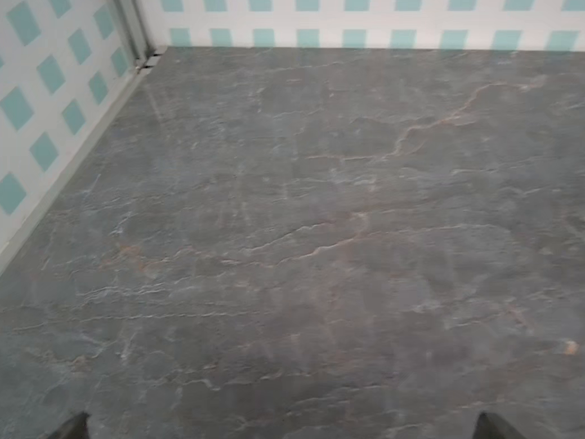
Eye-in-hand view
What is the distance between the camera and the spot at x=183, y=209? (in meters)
Approximately 0.308 meters.
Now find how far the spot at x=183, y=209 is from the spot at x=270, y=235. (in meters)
Approximately 0.079 meters.
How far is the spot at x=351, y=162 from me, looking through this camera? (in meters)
Approximately 0.332 meters.
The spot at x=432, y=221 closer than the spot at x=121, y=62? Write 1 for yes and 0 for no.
1
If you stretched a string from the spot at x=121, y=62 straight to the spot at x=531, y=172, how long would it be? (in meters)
Approximately 0.494 meters.
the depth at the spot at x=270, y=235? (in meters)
Approximately 0.285 meters.
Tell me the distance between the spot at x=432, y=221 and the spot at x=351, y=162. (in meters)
Approximately 0.085 meters.
